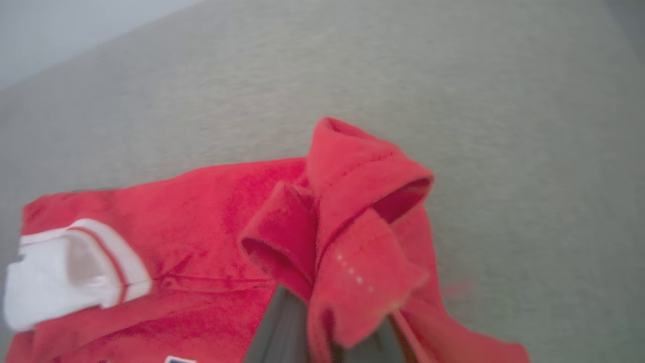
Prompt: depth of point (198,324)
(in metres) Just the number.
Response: 0.149

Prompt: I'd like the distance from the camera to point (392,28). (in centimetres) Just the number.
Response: 21.5

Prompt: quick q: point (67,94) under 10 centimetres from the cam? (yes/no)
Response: no

